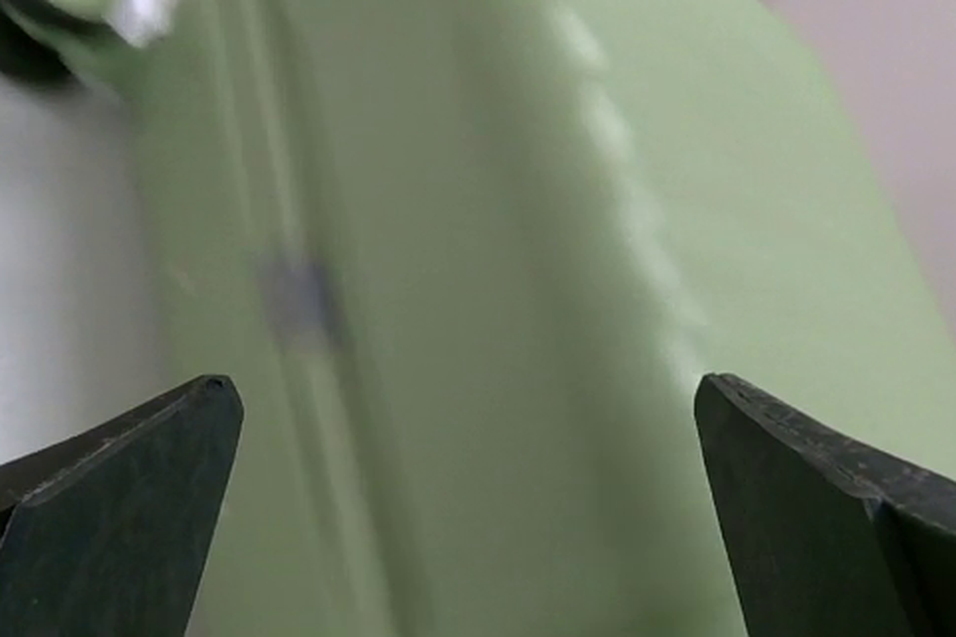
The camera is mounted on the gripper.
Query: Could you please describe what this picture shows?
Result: A blurry, close-up view shows a light green surface with lengthwise ridges and a small greyish patch, with two dark gripper jaws at the lower left and right.
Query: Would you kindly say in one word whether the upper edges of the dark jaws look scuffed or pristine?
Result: Scuffed
Query: how far ahead along the gripper direction is the point at [453, 215]
I need it in inches.
Result: 3.3
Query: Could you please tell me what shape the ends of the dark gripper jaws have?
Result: They taper to blunt, rounded tips.
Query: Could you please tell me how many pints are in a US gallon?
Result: There are eight pints in a US gallon.
